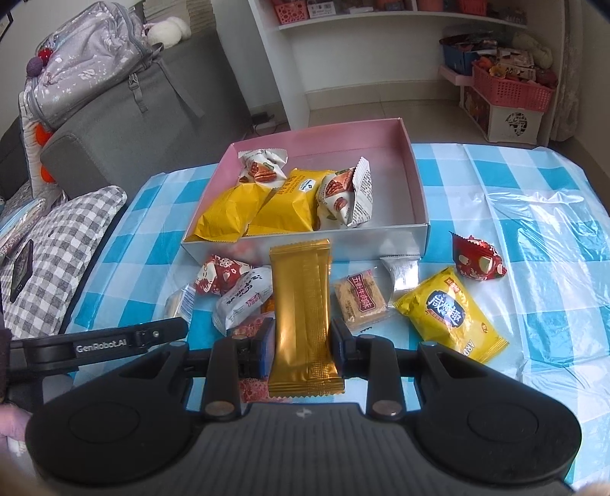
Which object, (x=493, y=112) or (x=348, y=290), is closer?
(x=348, y=290)

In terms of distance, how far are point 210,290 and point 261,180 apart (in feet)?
0.50

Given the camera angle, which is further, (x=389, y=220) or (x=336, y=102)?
(x=336, y=102)

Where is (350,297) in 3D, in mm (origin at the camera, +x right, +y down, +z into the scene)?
(39, 30, 228)

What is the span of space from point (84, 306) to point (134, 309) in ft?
0.40

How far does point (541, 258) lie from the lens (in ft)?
0.71

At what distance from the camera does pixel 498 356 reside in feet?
0.60

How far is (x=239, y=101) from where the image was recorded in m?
1.02

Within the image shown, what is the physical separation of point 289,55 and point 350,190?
938 mm

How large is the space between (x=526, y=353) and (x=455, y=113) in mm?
1144

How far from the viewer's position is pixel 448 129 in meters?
0.90

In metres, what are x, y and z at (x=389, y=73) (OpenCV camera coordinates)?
(0.376, -0.811, 1.002)

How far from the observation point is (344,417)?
0.05 meters

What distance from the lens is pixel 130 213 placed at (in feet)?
1.44

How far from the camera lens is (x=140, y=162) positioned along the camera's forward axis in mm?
540

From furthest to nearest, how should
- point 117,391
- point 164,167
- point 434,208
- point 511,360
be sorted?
point 164,167, point 434,208, point 511,360, point 117,391

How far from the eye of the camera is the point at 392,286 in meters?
0.23
